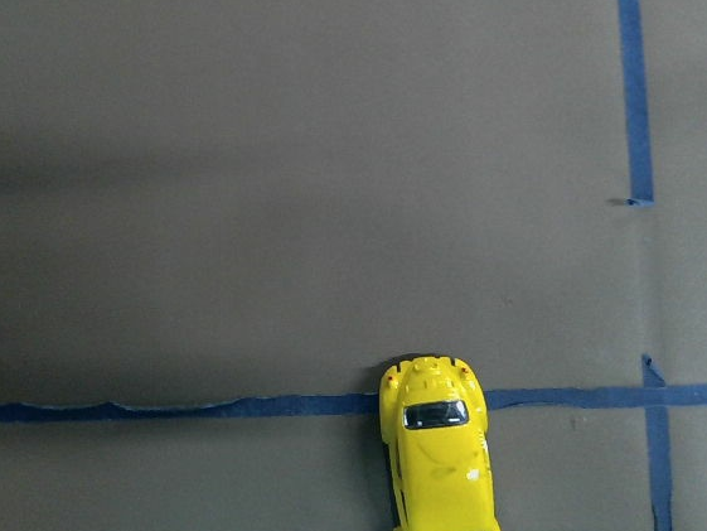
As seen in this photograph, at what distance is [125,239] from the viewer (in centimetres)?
28.3

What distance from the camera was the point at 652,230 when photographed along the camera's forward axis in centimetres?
27.1

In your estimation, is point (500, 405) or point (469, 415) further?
point (500, 405)

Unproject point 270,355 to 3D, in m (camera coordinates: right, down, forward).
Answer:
(-0.040, 0.043, 0.277)

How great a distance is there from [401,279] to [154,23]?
17.4 centimetres

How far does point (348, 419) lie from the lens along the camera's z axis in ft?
0.898

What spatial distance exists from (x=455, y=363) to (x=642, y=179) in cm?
12.2

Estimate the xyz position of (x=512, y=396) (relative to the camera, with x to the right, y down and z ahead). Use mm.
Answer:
(74, 61, 270)

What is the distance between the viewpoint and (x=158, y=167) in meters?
0.283

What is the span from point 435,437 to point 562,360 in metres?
0.078

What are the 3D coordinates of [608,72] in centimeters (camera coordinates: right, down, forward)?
(11.8, -9.0, 27.5)

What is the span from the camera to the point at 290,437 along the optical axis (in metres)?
0.275

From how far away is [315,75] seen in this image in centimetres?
28.1

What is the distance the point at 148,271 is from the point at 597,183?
0.217 m

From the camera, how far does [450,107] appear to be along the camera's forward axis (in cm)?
27.8

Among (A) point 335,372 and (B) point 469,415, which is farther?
(A) point 335,372

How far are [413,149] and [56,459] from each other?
0.229 meters

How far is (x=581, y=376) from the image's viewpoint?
0.269 meters

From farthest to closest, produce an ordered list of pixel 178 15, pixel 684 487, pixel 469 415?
1. pixel 178 15
2. pixel 684 487
3. pixel 469 415

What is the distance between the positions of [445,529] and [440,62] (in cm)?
20.7

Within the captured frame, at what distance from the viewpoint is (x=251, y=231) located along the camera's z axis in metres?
0.280

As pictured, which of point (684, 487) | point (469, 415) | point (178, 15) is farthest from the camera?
point (178, 15)

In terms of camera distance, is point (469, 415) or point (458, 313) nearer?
point (469, 415)
